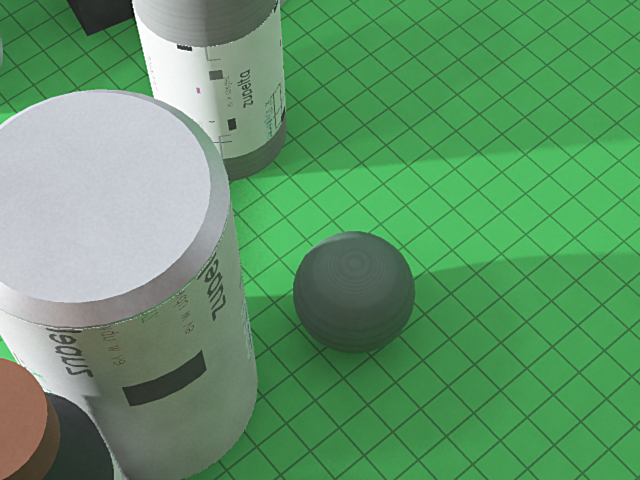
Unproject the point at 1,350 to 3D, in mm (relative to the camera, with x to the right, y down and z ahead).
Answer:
(-107, 37, 368)

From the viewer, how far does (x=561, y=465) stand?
346 millimetres

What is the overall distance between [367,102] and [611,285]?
0.12m

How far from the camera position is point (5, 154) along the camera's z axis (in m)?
0.26

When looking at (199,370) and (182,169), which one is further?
(199,370)

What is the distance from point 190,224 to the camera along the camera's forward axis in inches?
9.82

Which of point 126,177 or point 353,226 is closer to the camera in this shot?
point 126,177

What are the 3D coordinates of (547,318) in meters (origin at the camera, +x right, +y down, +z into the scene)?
(0.077, 0.027, 0.372)

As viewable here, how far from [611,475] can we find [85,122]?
0.648 ft

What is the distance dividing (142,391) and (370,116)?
17.5cm

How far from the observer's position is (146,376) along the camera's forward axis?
0.886 feet

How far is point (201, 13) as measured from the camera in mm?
323

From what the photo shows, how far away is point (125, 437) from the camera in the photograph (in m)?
0.30

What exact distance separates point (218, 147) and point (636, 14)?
18.2cm

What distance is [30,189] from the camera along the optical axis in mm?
255

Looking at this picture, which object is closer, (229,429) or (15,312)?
(15,312)

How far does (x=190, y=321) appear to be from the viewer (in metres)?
0.26
